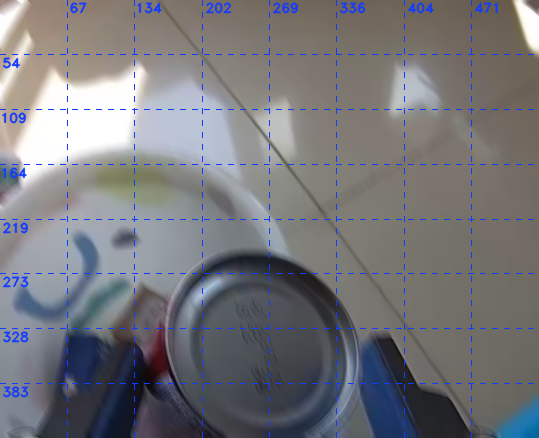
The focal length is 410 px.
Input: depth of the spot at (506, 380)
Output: ~45.0 centimetres
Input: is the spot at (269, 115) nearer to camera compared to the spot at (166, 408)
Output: No
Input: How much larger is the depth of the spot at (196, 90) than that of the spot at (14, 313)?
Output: ~40.5 centimetres
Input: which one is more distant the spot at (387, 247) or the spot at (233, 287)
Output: The spot at (387, 247)
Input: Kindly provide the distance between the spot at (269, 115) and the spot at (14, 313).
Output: ~44.7 centimetres
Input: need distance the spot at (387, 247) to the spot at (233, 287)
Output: ~44.0 centimetres
